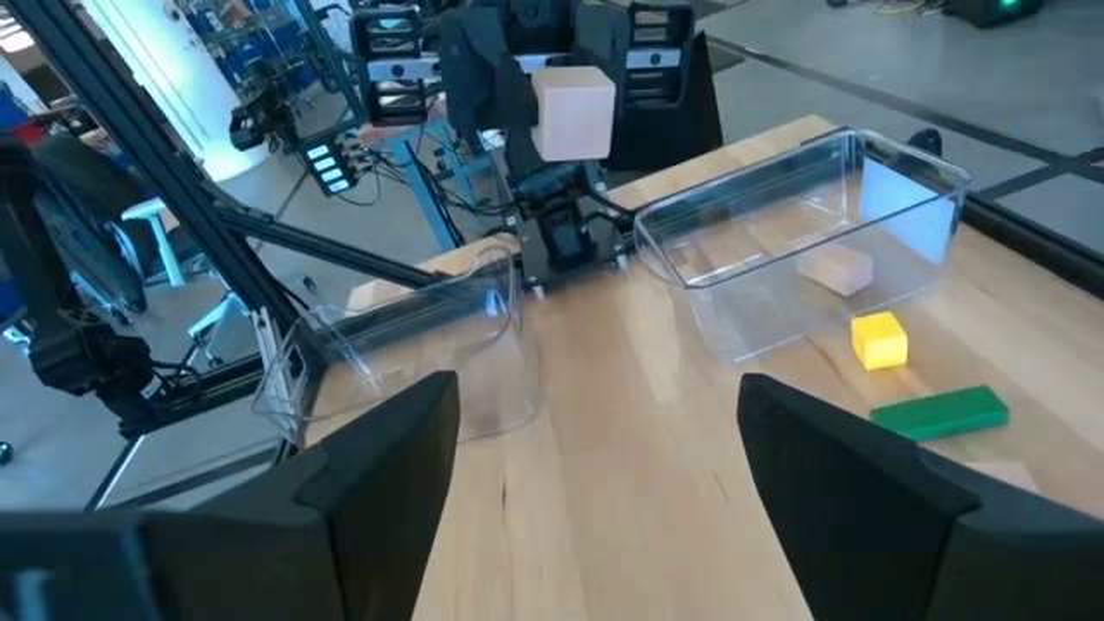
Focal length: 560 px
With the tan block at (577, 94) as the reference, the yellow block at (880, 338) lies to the right in the picture.
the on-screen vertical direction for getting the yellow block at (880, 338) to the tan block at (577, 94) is up
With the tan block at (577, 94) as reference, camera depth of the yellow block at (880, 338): farther.
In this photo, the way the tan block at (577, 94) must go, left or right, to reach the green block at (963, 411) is right.
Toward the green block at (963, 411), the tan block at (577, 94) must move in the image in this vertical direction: down.
